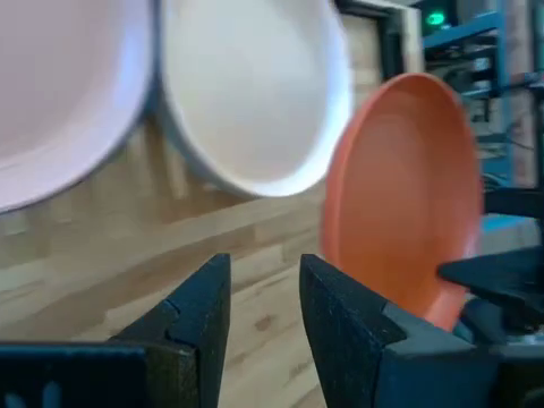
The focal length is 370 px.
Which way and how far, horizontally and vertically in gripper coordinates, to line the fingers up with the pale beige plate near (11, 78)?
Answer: left by 129 millimeters, up by 53 millimeters
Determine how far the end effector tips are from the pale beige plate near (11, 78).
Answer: around 176 millimeters
